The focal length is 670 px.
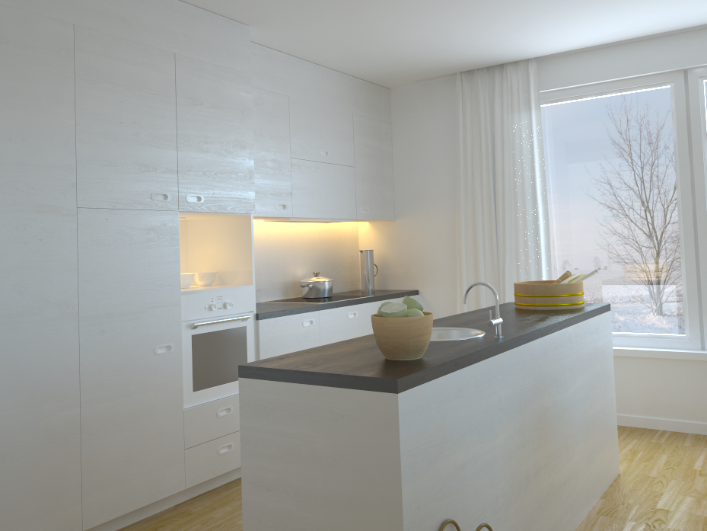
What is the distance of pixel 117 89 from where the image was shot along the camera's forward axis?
10.6 feet

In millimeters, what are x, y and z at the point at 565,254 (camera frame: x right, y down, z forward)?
(1604, -83, 5117)

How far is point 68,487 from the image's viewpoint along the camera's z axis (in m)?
3.04

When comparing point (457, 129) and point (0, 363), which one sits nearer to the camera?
point (0, 363)

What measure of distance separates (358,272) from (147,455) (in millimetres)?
2974

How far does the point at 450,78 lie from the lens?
18.0 ft

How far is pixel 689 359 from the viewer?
4550 millimetres

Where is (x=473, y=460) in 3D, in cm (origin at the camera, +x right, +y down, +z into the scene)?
(40, 64, 228)

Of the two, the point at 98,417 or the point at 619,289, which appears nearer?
the point at 98,417

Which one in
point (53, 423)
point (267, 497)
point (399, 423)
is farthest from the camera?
point (53, 423)

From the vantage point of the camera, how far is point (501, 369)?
2509 millimetres

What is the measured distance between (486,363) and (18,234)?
78.4 inches

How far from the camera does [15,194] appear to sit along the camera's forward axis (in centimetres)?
283

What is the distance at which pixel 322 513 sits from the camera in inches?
80.7

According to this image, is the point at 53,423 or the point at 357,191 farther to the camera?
the point at 357,191

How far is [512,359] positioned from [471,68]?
328 centimetres

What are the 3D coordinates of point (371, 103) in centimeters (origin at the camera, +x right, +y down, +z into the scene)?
(15, -135, 555)

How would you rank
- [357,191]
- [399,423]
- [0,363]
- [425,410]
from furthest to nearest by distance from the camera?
[357,191] > [0,363] > [425,410] > [399,423]

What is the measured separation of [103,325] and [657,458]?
3246mm

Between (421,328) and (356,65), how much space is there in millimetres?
3321

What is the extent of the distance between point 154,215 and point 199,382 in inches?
37.4

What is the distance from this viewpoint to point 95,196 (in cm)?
315

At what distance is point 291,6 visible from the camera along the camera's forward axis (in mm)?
3733
